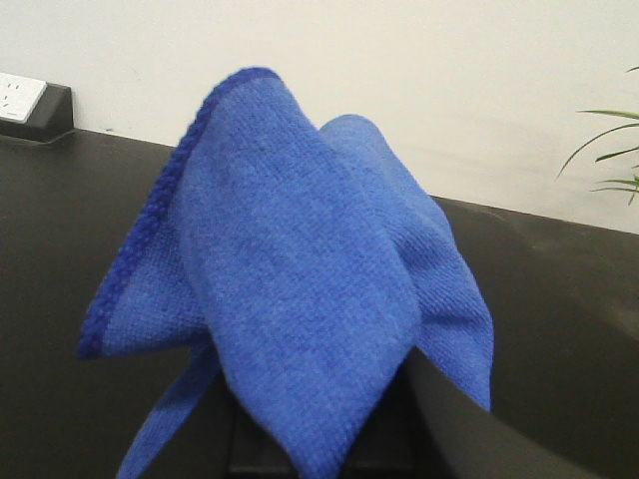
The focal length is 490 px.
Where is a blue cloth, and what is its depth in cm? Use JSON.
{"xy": [287, 248], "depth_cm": 9.5}
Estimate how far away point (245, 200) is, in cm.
10.1
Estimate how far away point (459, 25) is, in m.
0.750
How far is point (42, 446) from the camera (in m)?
0.314
